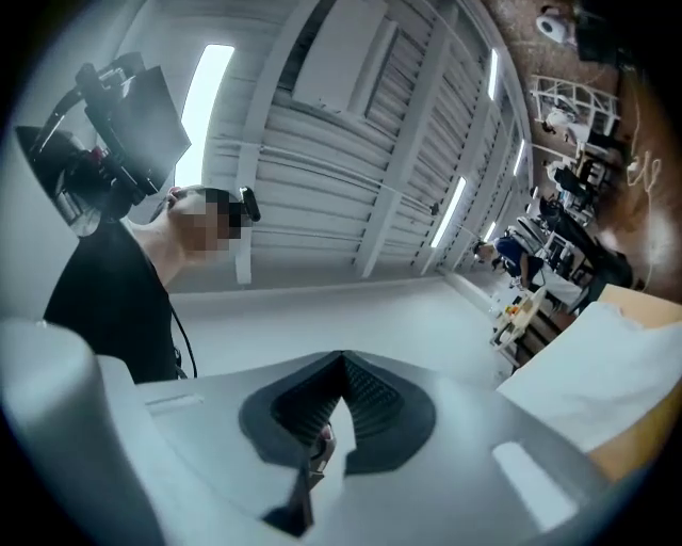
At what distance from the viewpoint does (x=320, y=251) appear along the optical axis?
2.21 meters

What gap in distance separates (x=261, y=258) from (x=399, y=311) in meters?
2.01

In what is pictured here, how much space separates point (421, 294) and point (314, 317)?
2134 mm

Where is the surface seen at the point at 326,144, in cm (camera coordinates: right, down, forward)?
(-16.0, -137.6, 146.2)

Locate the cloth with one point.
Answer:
(607, 374)

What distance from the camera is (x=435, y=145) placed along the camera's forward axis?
6.520 feet

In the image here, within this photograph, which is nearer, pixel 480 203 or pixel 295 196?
pixel 295 196

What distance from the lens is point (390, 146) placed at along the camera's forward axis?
1.75m

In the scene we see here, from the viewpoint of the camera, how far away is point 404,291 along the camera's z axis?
9.121 feet

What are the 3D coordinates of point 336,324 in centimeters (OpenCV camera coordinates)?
(-6.0, 58.9, 176.6)

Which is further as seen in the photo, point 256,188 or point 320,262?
point 320,262

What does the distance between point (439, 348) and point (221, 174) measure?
10.418 ft

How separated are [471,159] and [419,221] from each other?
170.3cm

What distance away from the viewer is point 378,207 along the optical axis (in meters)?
2.10

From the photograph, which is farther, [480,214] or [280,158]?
[480,214]

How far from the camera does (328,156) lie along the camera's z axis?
60.97 inches

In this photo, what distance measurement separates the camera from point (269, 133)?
3.865 feet

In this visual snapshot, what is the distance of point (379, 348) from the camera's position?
1627mm
